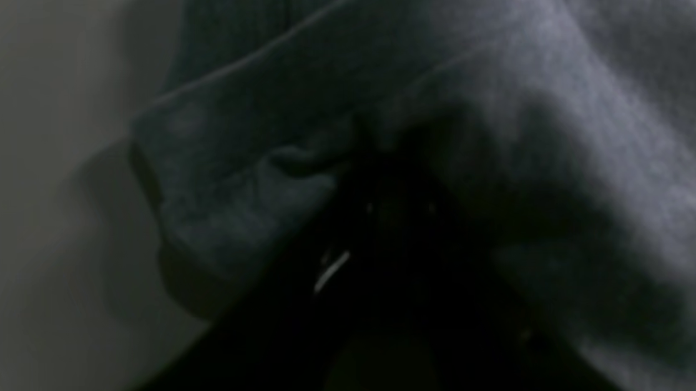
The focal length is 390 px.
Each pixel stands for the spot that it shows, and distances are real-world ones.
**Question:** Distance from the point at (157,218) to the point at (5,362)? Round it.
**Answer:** Approximately 4 cm

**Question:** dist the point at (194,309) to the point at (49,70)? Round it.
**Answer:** Approximately 7 cm

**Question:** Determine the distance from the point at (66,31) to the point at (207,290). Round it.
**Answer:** Approximately 8 cm

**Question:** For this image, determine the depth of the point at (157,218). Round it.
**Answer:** Approximately 10 cm

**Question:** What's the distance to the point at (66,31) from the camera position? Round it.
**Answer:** Approximately 11 cm

